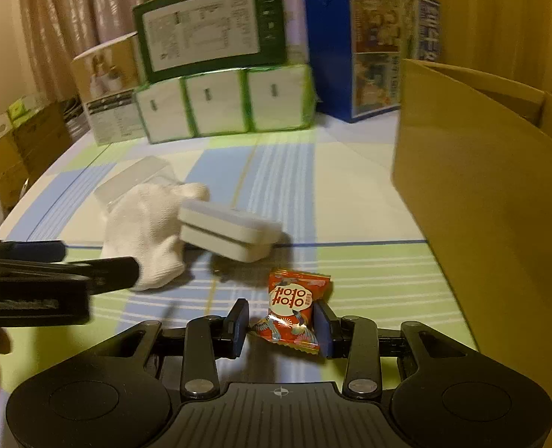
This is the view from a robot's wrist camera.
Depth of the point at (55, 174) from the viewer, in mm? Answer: 388
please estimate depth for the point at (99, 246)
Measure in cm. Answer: 23.9
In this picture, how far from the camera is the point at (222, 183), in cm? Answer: 29.6
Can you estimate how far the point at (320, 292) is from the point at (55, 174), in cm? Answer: 50.4
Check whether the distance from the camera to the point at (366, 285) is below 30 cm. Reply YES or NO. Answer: YES.
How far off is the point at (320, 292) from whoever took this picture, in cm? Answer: 15.6
